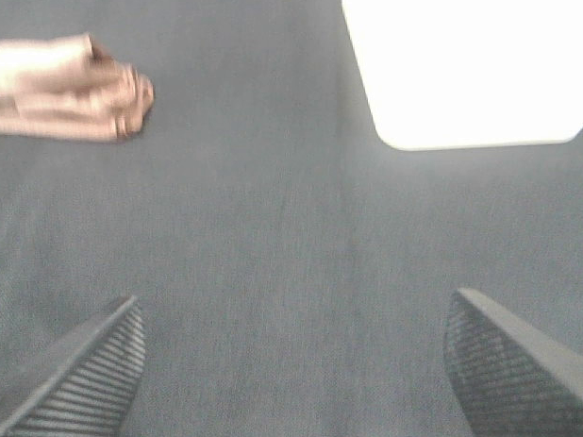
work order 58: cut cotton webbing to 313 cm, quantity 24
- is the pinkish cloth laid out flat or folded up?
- folded up
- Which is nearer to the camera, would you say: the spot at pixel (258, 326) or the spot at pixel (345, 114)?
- The closer one is the spot at pixel (258, 326).
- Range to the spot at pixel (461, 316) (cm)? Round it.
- Maybe 11 cm.
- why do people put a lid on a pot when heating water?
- it keeps the heat in so the water boils faster.
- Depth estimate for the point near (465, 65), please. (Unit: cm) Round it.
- It's roughly 37 cm from the lens.
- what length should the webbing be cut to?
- 313 cm
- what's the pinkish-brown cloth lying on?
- the dark grey surface
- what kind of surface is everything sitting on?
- a dark grey fabric-like surface
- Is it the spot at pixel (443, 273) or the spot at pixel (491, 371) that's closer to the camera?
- The spot at pixel (491, 371).
